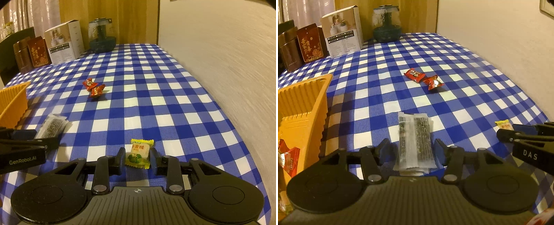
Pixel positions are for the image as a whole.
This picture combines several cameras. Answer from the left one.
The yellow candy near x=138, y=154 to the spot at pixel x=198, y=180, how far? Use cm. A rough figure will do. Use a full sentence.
Between the yellow candy near x=138, y=154 and the spot at pixel x=198, y=180, the distance is 9 centimetres.
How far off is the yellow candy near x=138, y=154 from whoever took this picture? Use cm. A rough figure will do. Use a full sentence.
In this image, the depth of the yellow candy near x=138, y=154 is roughly 14 centimetres.
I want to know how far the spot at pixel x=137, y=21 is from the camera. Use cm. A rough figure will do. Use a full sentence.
Measured from the camera, the spot at pixel x=137, y=21 is 52 centimetres away.
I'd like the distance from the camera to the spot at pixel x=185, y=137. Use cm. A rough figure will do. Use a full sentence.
The spot at pixel x=185, y=137 sits 19 centimetres from the camera.
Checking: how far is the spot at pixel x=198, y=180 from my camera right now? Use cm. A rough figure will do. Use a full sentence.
The spot at pixel x=198, y=180 lies at roughly 6 centimetres from the camera.
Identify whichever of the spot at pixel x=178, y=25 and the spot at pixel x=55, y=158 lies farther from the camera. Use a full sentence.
Looking at the spot at pixel x=178, y=25 and the spot at pixel x=55, y=158, the one further back is the spot at pixel x=178, y=25.
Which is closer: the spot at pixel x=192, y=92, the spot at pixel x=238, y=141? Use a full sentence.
Weighing the spot at pixel x=192, y=92 against the spot at pixel x=238, y=141 for camera distance, the nearer is the spot at pixel x=238, y=141.
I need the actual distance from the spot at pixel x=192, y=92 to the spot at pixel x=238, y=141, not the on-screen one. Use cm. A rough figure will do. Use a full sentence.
Taking depth into account, the spot at pixel x=192, y=92 and the spot at pixel x=238, y=141 are 15 centimetres apart.
